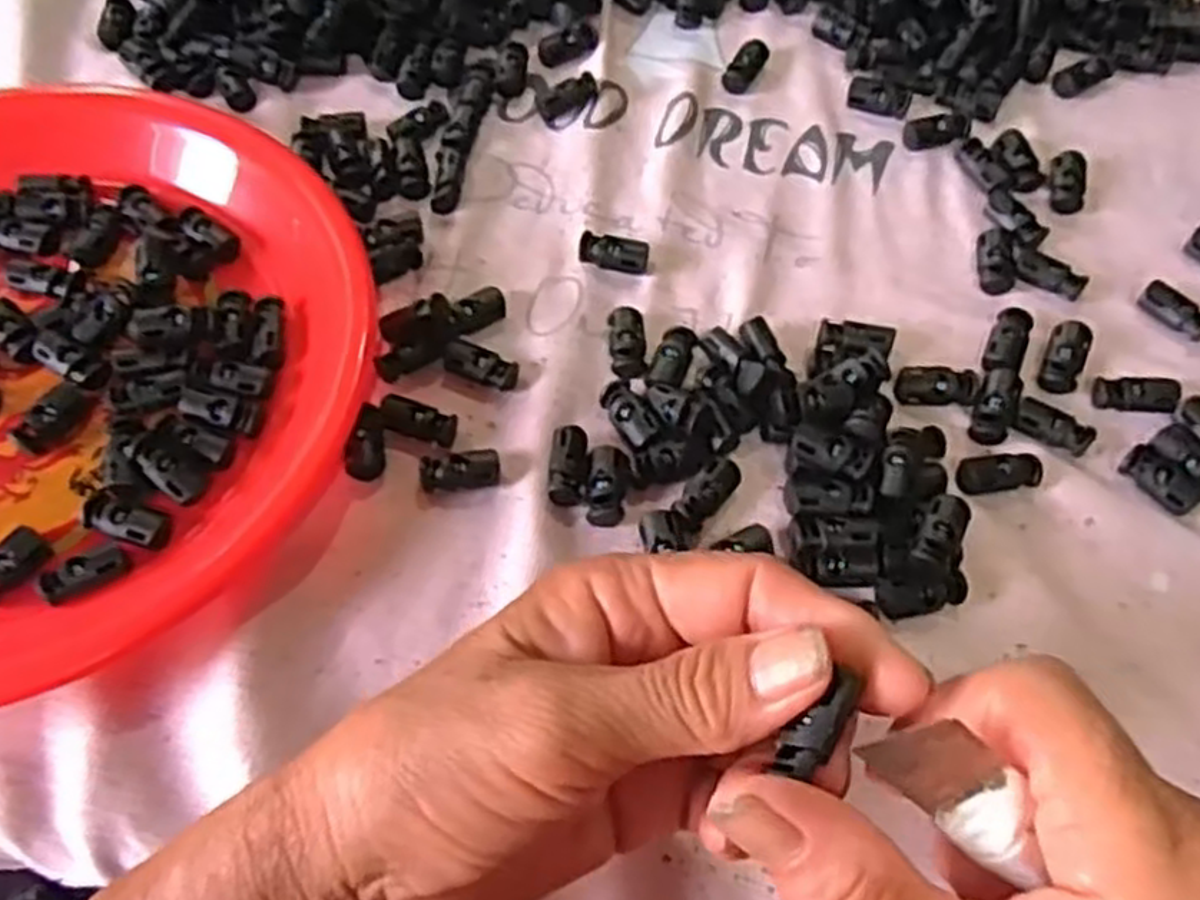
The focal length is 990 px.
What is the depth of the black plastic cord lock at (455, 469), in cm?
34.0
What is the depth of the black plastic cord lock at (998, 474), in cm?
34.1
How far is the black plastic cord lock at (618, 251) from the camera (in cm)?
38.5
